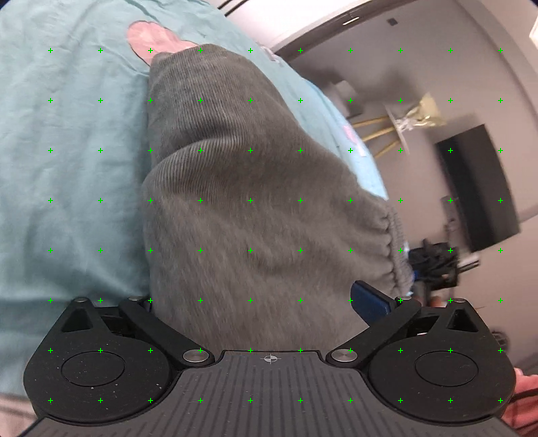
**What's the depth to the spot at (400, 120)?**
61.1 in.

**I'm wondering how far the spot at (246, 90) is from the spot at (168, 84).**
2.0 in.

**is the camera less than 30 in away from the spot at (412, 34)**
Nope.

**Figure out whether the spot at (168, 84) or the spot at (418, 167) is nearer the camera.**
The spot at (168, 84).

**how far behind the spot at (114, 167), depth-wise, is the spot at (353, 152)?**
19.9 in.

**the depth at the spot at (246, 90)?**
5.6 in.

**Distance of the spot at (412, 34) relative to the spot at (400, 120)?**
40.7 in.

